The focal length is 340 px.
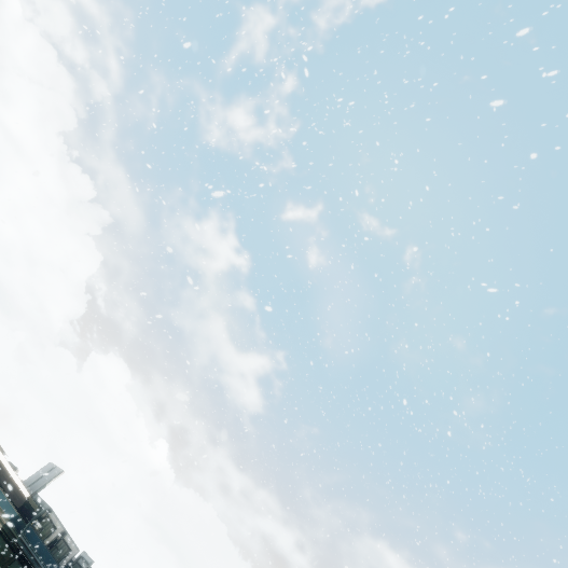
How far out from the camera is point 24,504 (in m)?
19.4

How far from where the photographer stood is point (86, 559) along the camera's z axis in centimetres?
2989

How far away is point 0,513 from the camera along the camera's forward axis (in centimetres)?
1715

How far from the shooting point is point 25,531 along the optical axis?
56.8 feet

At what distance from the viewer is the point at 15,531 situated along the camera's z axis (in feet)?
57.4

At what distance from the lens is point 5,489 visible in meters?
18.6

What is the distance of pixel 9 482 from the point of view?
752 inches

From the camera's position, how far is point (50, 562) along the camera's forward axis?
17.9 metres
